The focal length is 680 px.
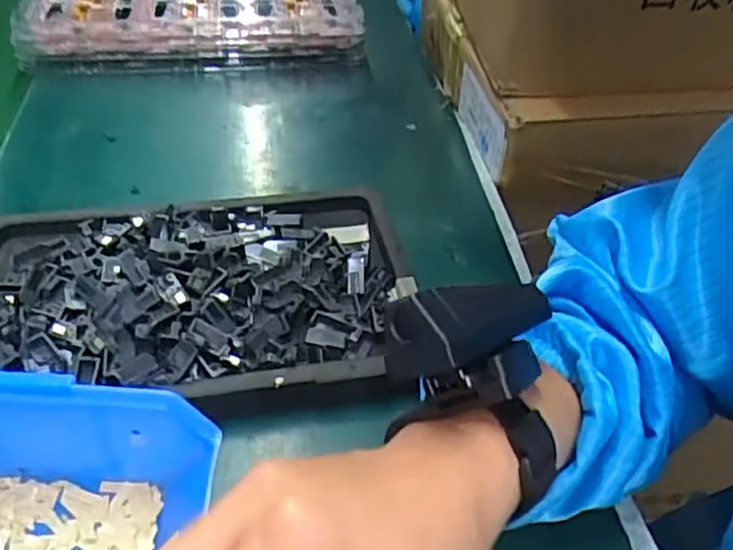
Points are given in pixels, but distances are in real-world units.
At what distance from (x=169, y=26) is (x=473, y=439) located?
478mm

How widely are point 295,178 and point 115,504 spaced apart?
10.37 inches

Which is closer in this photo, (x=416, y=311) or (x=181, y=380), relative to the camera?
(x=416, y=311)

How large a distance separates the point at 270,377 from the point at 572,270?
0.503 feet

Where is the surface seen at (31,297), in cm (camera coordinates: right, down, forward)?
(-18.4, 1.3, 36.8)

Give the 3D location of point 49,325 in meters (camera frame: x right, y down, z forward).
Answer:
(-0.163, 0.026, 0.344)

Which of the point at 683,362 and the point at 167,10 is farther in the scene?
the point at 167,10

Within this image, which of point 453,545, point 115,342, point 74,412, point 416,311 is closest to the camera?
point 453,545

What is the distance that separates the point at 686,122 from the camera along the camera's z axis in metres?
0.441

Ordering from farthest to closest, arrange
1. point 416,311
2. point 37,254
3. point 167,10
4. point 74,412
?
point 167,10
point 37,254
point 74,412
point 416,311

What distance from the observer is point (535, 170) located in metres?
0.472

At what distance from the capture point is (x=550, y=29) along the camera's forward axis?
471 mm

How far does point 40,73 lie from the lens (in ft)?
1.840

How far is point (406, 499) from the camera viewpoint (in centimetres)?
21.0

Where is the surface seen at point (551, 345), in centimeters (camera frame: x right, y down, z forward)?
(8.0, 3.1, 29.4)

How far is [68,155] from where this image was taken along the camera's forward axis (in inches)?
19.68

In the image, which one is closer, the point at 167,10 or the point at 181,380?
the point at 181,380

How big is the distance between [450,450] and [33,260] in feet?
0.896

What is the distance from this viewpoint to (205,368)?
342mm

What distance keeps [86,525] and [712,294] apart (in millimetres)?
289

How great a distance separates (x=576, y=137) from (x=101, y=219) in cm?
30.9

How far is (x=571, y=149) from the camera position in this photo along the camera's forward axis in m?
0.458

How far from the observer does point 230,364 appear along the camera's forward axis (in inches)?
13.56
